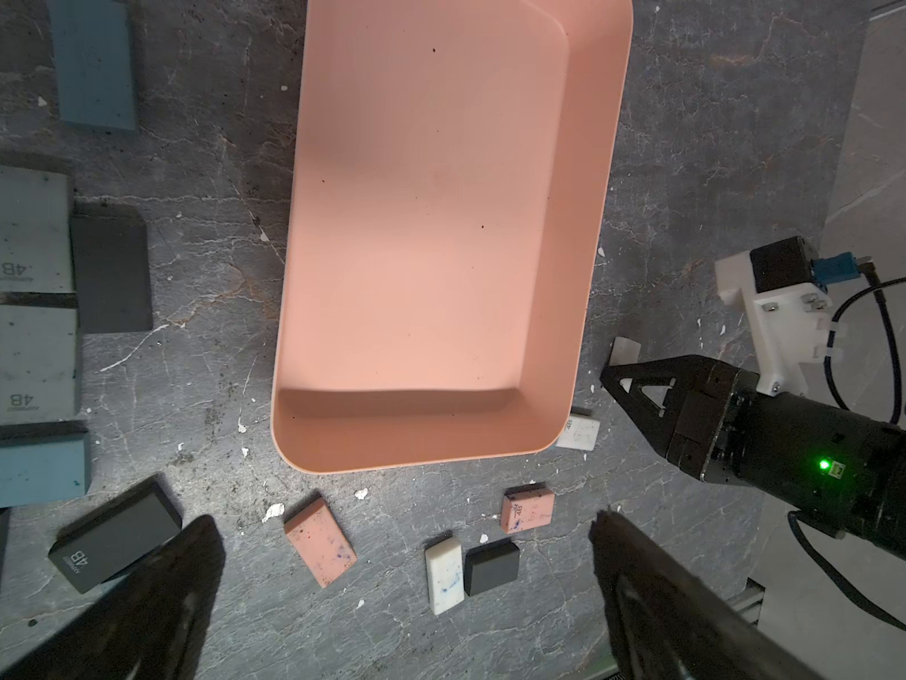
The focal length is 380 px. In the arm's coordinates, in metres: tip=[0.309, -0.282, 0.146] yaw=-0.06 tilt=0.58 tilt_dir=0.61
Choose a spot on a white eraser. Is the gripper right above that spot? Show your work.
White eraser: at (445, 553)
Going straight down, the gripper lands at: (302, 398)
Gap right in the image ≈ 0.091 m
Gap up in the image ≈ -0.112 m
Image right, in the arm's axes = (cos(yaw), sin(yaw)) = (cos(-0.06), sin(-0.06)) = (0.998, -0.060)
Image up, in the arm's axes = (-sin(yaw), cos(yaw)) = (0.060, 0.998)
Move = gap right * image right + gap up * image up = 0.091 * (0.998, -0.060) + (-0.112) * (0.060, 0.998) = (0.084, -0.117) m
New position = tip + move = (0.309, -0.282) + (0.084, -0.117) = (0.393, -0.399) m
Length of the move = sqrt(0.084^2 + (-0.117)^2) = 0.144 m
Lined up (within 0.02 m)? 0.144 >= 0.02, so no
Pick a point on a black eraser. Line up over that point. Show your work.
Black eraser: at (124, 530)
Going straight down, the gripper lands at: (302, 398)
Gap right in the image ≈ -0.081 m
Gap up in the image ≈ -0.045 m
Image right, in the arm's axes = (cos(yaw), sin(yaw)) = (cos(-0.06), sin(-0.06)) = (0.998, -0.060)
Image up, in the arm's axes = (-sin(yaw), cos(yaw)) = (0.060, 0.998)
Move = gap right * image right + gap up * image up = -0.081 * (0.998, -0.060) + (-0.045) * (0.060, 0.998) = (-0.084, -0.040) m
New position = tip + move = (0.309, -0.282) + (-0.084, -0.040) = (0.225, -0.322) m
Length of the move = sqrt((-0.084)^2 + (-0.040)^2) = 0.093 m
Lined up to begin with (within 0.02 m)? 0.093 >= 0.02, so no
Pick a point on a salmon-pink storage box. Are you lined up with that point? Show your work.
Salmon-pink storage box: at (461, 100)
Going straight down, the gripper lands at: (302, 398)
Gap right in the image ≈ 0.094 m
Gap up in the image ≈ 0.157 m
Image right, in the arm's axes = (cos(yaw), sin(yaw)) = (cos(-0.06), sin(-0.06)) = (0.998, -0.060)
Image up, in the arm's axes = (-sin(yaw), cos(yaw)) = (0.060, 0.998)
Move = gap right * image right + gap up * image up = 0.094 * (0.998, -0.060) + 0.157 * (0.060, 0.998) = (0.103, 0.151) m
New position = tip + move = (0.309, -0.282) + (0.103, 0.151) = (0.412, -0.131) m
Length of the move = sqrt(0.103^2 + 0.151^2) = 0.183 m
Lined up (within 0.02 m)? 0.183 >= 0.02, so no
